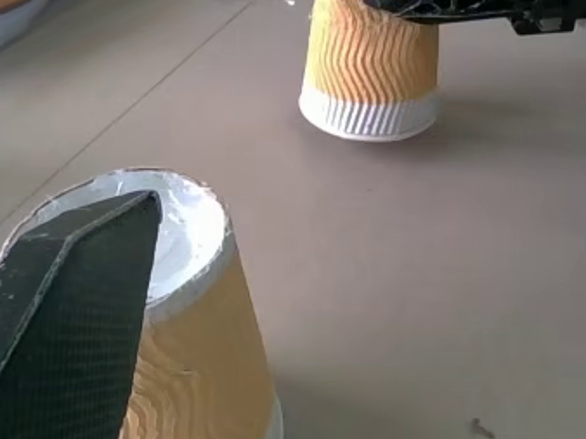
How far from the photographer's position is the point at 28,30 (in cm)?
47.5

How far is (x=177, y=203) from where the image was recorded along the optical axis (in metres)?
0.178

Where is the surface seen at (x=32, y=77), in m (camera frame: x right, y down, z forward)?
(-0.158, -0.087, 0.422)

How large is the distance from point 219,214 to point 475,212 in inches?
6.41

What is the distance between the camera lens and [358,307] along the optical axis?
0.261 metres

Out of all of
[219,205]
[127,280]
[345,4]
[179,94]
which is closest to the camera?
[127,280]

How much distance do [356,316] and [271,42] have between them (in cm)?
25.1

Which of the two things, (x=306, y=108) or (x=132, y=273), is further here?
(x=306, y=108)

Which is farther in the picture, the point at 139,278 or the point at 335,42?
the point at 335,42

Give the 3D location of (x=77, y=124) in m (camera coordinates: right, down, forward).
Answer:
(-0.116, -0.052, 0.377)

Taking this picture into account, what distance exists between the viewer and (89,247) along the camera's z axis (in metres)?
0.079

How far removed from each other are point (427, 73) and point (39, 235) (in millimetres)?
276

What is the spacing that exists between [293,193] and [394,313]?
0.086m

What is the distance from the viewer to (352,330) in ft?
0.829

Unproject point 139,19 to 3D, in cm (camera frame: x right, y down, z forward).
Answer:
(-10.9, -14.3, 48.9)

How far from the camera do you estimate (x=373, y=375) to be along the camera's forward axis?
236mm

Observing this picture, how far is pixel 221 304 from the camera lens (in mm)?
169

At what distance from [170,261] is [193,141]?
0.205m

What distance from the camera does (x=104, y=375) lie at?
0.267ft

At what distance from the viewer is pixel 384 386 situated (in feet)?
0.763

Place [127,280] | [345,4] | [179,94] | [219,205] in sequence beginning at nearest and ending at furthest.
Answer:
[127,280] < [219,205] < [345,4] < [179,94]

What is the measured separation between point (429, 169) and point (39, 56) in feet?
0.878

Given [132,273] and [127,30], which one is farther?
[127,30]
